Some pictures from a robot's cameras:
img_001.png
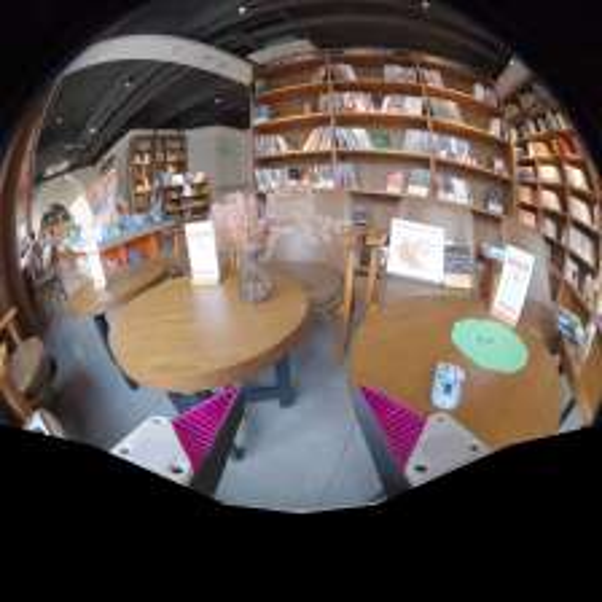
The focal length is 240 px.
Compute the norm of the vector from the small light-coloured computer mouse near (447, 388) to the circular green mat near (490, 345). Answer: Around 23.2 cm, point to point.
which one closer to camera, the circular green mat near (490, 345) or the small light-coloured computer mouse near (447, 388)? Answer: The small light-coloured computer mouse is nearer the lens.
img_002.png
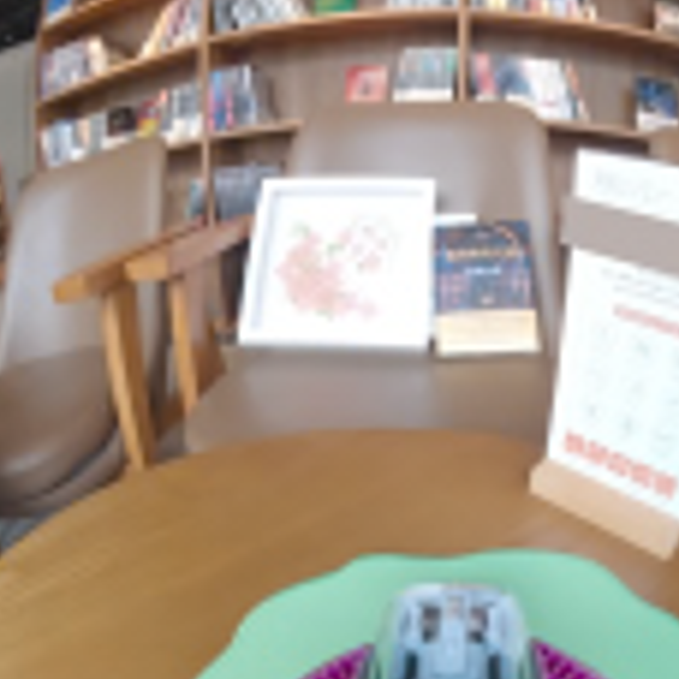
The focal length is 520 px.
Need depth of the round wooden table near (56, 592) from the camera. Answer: It's 27.1 cm away.
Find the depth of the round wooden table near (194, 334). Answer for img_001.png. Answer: 50.5 cm from the camera.
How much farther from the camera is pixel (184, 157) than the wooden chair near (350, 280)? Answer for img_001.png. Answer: Estimated 374.0 cm.
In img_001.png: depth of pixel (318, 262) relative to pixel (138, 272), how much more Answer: Around 37.3 cm deeper.
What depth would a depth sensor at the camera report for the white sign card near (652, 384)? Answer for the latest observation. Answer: Close to 25.0 cm.
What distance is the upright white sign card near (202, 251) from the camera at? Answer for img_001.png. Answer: About 74.3 cm.
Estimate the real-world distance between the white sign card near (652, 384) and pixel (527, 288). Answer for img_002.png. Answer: Looks like 53.9 cm.
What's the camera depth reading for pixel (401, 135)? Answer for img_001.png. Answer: Roughly 169.2 cm from the viewpoint.
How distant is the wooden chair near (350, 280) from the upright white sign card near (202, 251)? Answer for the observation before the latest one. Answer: Roughly 62.4 cm in a straight line.
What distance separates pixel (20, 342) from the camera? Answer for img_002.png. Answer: Approximately 102.4 cm.
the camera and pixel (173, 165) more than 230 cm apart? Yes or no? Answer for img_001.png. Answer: Yes.
